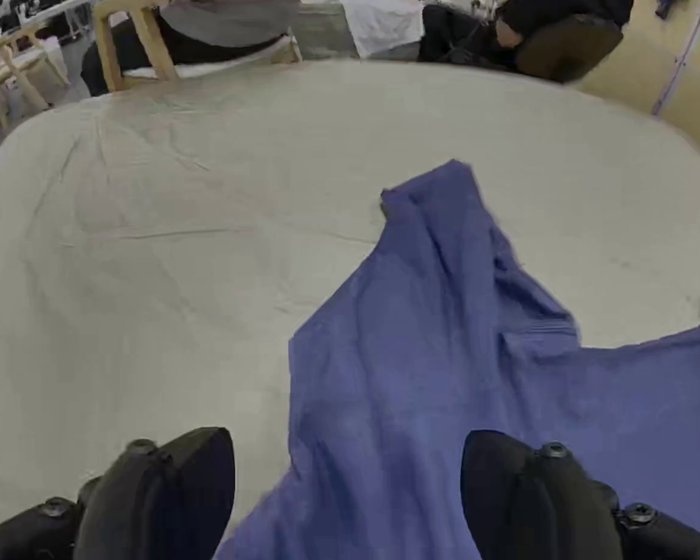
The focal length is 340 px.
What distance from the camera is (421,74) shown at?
579mm

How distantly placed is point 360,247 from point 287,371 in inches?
4.76

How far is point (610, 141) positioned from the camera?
506mm

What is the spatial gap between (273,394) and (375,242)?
0.493 ft

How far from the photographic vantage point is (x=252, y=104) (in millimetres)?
451

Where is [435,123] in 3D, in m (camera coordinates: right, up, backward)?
(0.120, 0.219, -0.439)

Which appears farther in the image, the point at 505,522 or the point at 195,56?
the point at 195,56

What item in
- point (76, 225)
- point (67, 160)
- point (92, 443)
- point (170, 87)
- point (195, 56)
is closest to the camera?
point (92, 443)

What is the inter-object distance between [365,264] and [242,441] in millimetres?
156

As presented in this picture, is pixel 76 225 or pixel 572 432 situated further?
pixel 76 225

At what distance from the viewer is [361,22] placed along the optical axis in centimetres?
127.8

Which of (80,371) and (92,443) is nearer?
(92,443)

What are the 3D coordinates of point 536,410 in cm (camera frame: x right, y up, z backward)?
(12.6, -8.9, -20.1)

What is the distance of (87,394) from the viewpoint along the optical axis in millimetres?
186

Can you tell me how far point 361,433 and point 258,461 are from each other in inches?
2.47

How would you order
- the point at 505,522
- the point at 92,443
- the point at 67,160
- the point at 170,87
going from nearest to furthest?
1. the point at 505,522
2. the point at 92,443
3. the point at 67,160
4. the point at 170,87

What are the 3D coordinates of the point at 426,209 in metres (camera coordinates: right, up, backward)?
(0.067, 0.062, -0.293)

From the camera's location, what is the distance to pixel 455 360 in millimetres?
220

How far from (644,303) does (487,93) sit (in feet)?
1.545

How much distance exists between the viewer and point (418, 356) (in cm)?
22.0

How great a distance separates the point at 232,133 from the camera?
1.291 ft

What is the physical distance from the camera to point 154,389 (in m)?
0.196

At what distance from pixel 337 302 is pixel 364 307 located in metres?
0.019
